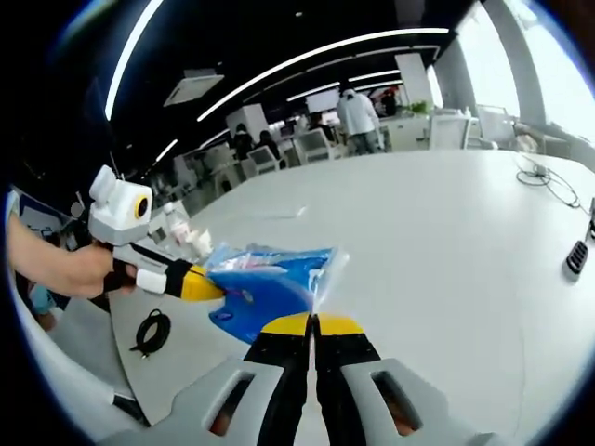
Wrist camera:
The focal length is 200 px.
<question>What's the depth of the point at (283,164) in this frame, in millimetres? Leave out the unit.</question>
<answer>3369</answer>
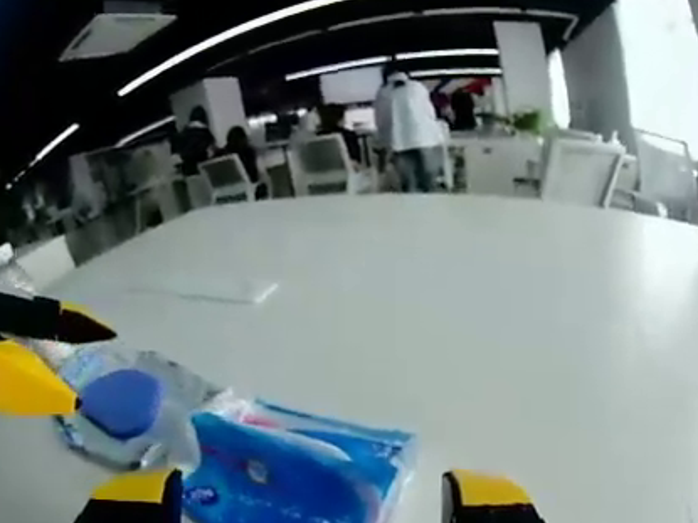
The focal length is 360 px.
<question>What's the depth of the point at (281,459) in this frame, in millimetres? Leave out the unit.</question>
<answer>176</answer>
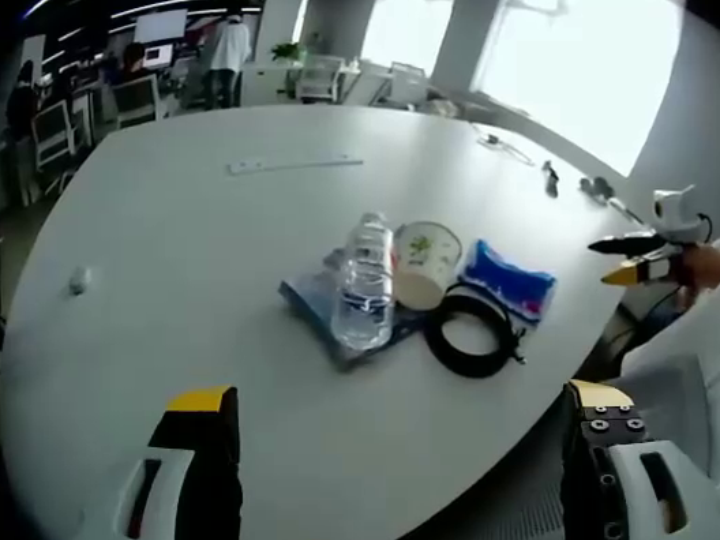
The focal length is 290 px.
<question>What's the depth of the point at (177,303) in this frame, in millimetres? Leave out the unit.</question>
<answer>269</answer>
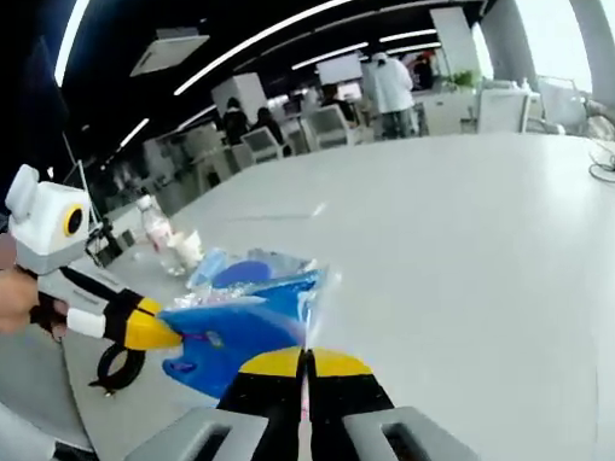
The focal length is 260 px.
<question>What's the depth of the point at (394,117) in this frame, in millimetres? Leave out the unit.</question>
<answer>2474</answer>
